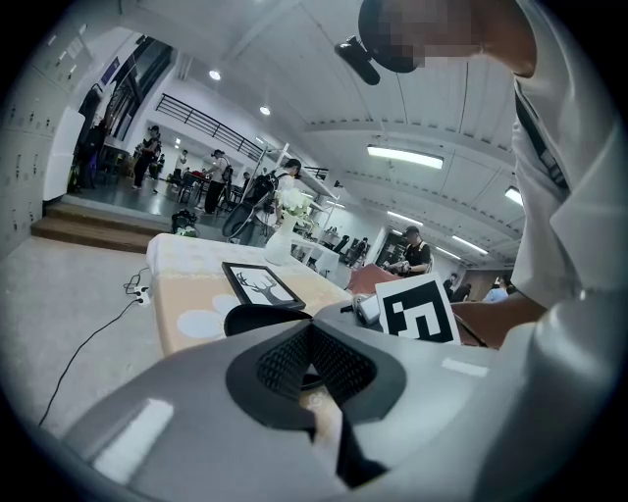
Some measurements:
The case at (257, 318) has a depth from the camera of 232 mm.
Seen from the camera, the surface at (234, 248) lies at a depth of 524 mm.
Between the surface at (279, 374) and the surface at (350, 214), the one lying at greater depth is the surface at (350, 214).
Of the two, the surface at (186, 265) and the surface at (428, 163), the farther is the surface at (428, 163).
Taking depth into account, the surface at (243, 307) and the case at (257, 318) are 34 mm apart.
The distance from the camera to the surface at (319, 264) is 2671 mm.
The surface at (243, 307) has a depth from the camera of 217 mm.
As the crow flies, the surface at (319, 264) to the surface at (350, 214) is 2705 mm.
